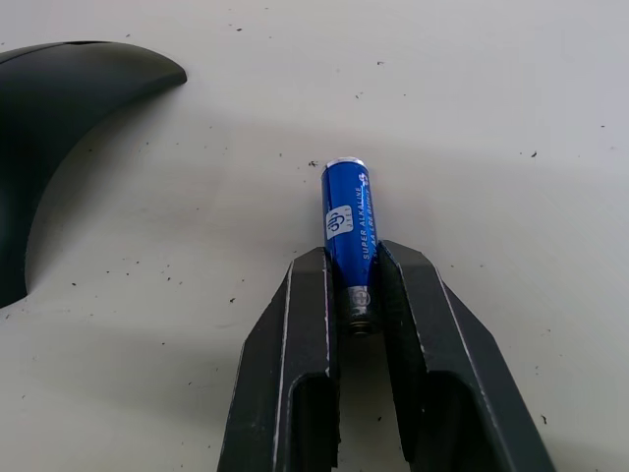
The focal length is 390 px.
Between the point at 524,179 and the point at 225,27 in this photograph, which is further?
the point at 225,27

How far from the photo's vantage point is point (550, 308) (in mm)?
95

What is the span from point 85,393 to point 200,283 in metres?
0.035

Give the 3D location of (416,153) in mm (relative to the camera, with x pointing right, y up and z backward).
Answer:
(31, 23, -120)

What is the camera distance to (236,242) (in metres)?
0.107

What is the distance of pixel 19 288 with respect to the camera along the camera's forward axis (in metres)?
0.100

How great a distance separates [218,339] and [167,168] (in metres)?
0.058

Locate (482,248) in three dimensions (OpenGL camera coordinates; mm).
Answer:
(44, -5, -103)

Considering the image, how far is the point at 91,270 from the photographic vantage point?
103mm

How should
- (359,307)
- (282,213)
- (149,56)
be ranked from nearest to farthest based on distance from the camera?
1. (359,307)
2. (282,213)
3. (149,56)

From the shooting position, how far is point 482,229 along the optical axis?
10.6cm

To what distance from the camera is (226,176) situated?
11.8 cm

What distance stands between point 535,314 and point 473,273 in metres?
0.017

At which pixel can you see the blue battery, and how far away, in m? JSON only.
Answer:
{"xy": [346, 224], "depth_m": 0.097}

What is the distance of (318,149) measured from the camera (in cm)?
12.2

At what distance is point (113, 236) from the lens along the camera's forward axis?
0.109 metres

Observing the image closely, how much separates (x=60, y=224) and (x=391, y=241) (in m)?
0.093

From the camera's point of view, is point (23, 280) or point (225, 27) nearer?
point (23, 280)
